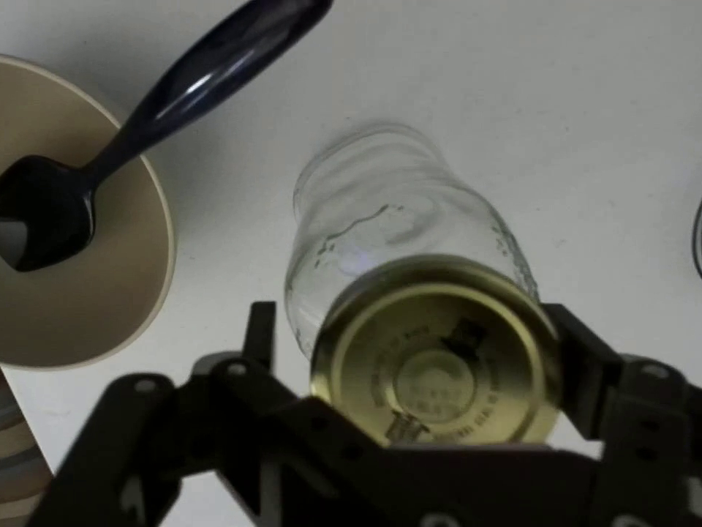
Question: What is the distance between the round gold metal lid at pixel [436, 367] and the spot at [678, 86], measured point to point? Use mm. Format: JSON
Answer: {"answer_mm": 230}

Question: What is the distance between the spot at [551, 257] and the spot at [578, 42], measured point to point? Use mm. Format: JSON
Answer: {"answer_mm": 116}

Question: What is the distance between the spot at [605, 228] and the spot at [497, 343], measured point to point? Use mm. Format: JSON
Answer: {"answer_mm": 202}

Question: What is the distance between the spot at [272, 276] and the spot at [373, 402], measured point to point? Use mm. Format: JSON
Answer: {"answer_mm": 176}

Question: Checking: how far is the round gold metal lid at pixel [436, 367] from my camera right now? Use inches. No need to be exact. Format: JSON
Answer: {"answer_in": 6}

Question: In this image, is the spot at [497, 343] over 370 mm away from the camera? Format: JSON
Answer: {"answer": false}

